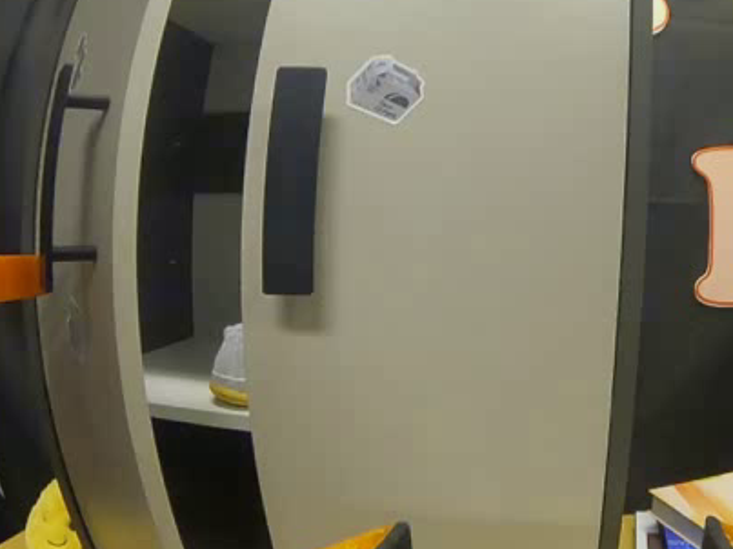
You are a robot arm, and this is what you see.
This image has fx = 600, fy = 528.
- point x=160, y=339 depth value (cm): 68.0
- point x=530, y=199 range from camera (cm): 32.4
- Euclidean distance point x=501, y=371 to point x=180, y=129 (cm): 55.2
- point x=684, y=168 depth (cm): 79.8
- measured depth of point x=715, y=160 (cm): 78.9
- camera depth of point x=695, y=257 (cm): 80.4
- point x=180, y=129 vs point x=501, y=371 closest: point x=501, y=371
